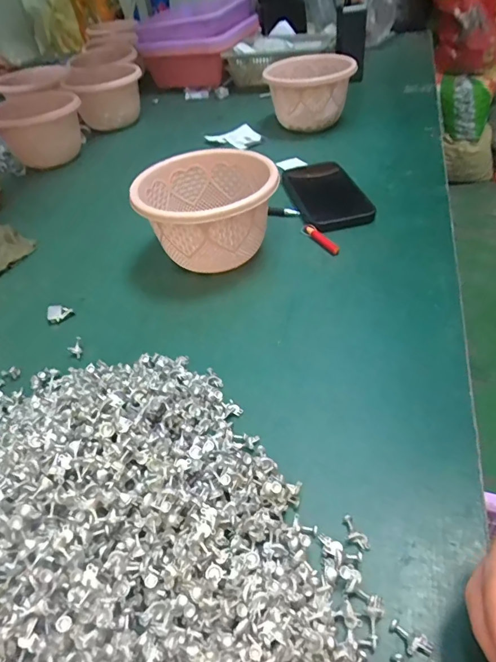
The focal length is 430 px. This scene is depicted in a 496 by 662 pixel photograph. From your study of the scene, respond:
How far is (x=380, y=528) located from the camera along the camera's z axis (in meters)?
0.26

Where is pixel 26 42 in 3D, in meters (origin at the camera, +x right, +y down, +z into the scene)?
(-1.078, -1.404, 2.081)

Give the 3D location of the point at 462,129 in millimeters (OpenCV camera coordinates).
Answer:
(959, -898, 1913)

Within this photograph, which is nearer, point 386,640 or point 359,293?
point 386,640

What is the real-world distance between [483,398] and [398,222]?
78.8 cm

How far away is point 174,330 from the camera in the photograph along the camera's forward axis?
406mm

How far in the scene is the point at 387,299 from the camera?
40.2cm

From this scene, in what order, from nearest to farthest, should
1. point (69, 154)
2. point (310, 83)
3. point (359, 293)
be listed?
point (359, 293)
point (310, 83)
point (69, 154)

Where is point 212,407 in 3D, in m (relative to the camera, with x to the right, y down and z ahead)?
(-0.027, 0.058, 0.324)

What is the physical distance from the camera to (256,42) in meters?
0.92

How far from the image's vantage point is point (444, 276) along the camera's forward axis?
41.6cm

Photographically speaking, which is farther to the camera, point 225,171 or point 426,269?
point 225,171

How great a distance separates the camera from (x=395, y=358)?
347mm

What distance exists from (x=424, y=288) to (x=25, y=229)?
509mm

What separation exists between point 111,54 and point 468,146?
1.69m

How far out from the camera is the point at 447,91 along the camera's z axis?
1.65 m

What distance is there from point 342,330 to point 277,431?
0.12 m

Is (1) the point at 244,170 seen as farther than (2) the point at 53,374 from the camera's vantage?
Yes

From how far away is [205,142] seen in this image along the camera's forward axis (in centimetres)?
72.3

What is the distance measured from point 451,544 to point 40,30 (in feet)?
8.81

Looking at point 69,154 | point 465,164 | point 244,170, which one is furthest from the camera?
point 465,164

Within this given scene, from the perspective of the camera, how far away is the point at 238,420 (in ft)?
1.06

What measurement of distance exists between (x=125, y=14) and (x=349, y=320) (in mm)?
2377
